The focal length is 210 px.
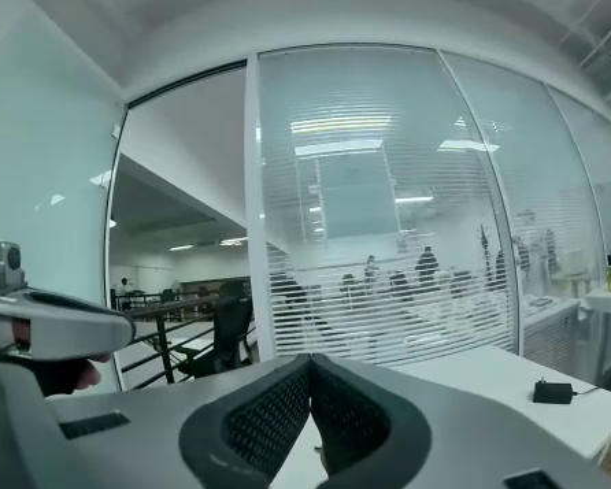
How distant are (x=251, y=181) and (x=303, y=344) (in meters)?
0.67

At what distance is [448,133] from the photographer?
786 mm

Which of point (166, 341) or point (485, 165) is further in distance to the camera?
point (166, 341)

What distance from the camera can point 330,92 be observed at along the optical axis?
0.87m

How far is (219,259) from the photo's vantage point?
4.75 m

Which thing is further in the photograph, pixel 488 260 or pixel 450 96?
pixel 450 96

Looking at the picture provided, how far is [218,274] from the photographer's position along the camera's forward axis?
4.68 meters

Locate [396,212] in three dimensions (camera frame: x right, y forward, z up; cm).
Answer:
(35.5, 76.7, 12.5)

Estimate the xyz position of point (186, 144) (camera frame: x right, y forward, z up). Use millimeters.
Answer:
(-1362, 2094, 1160)

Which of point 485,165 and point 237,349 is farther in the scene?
point 237,349

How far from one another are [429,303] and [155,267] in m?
6.16

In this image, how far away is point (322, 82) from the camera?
2.903 ft

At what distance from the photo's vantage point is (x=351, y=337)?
2.338ft

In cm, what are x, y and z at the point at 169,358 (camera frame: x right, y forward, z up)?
(-120.0, 148.3, -98.3)

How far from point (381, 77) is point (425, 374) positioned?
131.9 centimetres

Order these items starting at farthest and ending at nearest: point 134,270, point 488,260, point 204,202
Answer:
point 134,270 → point 204,202 → point 488,260

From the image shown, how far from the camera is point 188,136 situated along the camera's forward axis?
2.10m

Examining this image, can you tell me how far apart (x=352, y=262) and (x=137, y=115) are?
203.9cm

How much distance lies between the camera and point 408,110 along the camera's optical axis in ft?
2.69

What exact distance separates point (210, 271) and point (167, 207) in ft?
6.20

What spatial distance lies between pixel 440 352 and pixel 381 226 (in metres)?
0.55

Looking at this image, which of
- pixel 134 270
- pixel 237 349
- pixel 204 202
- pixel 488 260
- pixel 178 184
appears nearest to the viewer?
pixel 488 260

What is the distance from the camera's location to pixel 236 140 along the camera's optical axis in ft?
8.55
